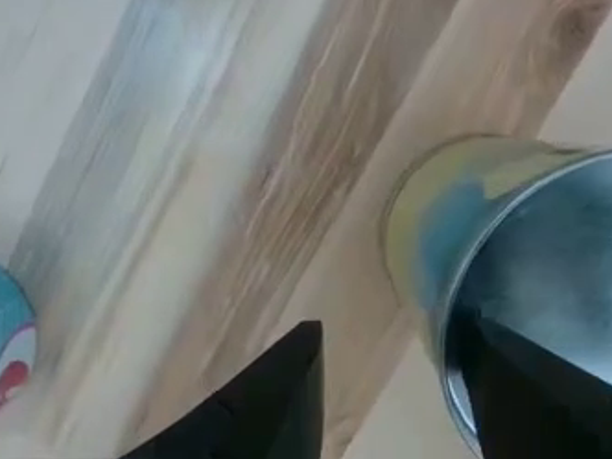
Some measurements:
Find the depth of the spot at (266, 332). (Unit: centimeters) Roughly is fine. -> 20 cm
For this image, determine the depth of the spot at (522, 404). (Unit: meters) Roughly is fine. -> 0.08 m
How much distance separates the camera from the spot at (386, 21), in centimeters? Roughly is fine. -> 18 cm
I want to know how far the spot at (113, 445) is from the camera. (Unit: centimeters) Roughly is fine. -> 21 cm
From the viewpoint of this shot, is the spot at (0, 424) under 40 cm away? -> Yes
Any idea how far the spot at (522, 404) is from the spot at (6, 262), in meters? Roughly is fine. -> 0.17 m
